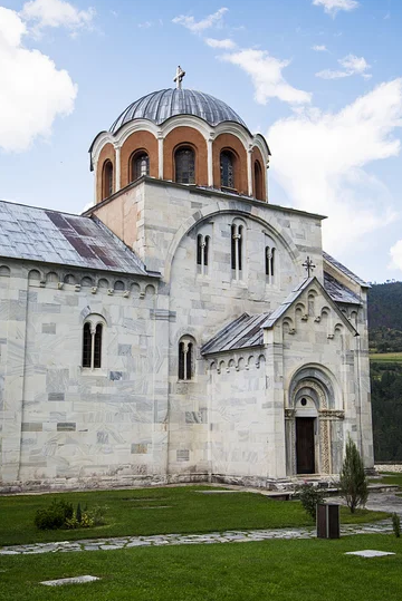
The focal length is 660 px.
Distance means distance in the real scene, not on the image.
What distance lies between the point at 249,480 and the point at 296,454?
1898mm

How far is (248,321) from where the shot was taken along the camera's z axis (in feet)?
82.9

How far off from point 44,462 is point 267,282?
11901 mm

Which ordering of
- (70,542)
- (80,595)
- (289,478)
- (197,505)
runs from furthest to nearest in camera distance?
(289,478)
(197,505)
(70,542)
(80,595)

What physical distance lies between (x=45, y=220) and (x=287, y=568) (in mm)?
18999

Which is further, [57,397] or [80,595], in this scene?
[57,397]

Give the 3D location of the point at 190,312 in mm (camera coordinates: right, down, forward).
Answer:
(-404, 466, 25252)

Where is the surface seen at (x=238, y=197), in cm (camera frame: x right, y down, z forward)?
(152, -418, 2698)

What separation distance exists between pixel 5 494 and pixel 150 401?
230 inches

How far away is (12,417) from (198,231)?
10.2 metres

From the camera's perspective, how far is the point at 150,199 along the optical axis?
25.1 meters

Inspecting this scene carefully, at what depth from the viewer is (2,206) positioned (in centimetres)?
2491

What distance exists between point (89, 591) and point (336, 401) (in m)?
17.6

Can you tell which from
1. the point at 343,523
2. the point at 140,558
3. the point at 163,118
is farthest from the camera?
the point at 163,118

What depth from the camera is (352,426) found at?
24.4 meters

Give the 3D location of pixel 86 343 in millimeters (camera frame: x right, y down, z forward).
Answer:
(-3937, 1497, 22827)

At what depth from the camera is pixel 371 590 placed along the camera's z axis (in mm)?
8121

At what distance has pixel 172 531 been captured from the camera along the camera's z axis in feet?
43.6

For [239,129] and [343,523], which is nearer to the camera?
[343,523]

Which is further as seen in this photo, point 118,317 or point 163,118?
point 163,118

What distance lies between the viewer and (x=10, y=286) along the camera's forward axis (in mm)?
21411

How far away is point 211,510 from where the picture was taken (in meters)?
16.4

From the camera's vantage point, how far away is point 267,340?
2242 centimetres
